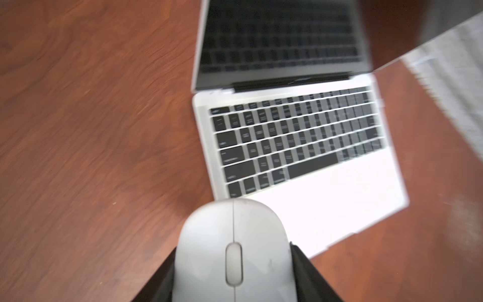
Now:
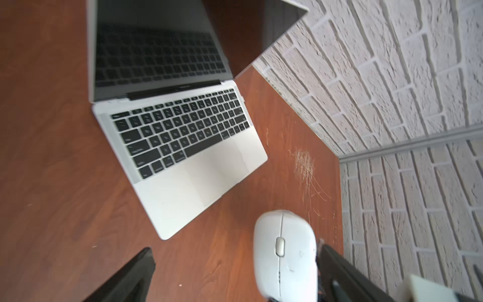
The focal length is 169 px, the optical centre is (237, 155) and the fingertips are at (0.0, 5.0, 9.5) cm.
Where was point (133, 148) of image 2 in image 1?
[226, 156]
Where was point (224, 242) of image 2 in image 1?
out of view
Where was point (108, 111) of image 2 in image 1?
[207, 104]
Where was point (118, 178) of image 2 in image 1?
[203, 191]
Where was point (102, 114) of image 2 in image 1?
[200, 106]
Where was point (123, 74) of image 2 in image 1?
[232, 58]
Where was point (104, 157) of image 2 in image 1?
[193, 161]
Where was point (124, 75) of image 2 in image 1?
[234, 59]
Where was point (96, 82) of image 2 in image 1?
[201, 67]
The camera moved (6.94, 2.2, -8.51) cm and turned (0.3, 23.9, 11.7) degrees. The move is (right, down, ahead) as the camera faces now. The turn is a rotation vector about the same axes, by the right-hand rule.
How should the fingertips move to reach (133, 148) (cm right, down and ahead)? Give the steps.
In image 1: (226, 156)
Lens distortion: small
Without the rotation = (226, 156) rotated by (-0.3, -23.9, -11.7) degrees = (150, 167)
Parallax in y = 167 - 148 = 19 px
Pixels from centre = 167 - 155 = 12 px
Depth = (focal length * move down - pixels from centre * move ahead) / parallax = (169 * 2.2 - 12 * (-8.51)) / 19 = (371.8 - (-102.12)) / 19 = 473.92 / 19 = 24.9 cm
Right of the camera: about -15.4 cm
Down from the camera: about -0.9 cm
From the fingertips = (right, down, depth) - fingertips = (-15.4, -0.9, 24.9) - (0.0, 5.0, 9.5) = (-15.4, -5.9, 15.4) cm
Between the fingers? no
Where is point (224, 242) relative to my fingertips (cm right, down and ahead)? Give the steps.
In image 1: out of view, so can't triangulate
Estimated depth: about 33.0 cm
Right of the camera: about -2.7 cm
Down from the camera: about 15.8 cm
From the fingertips = (right, down, depth) - fingertips = (-2.7, 15.8, 33.0) - (0.0, 5.0, 9.5) = (-2.7, 10.8, 23.5) cm
Between the fingers? no
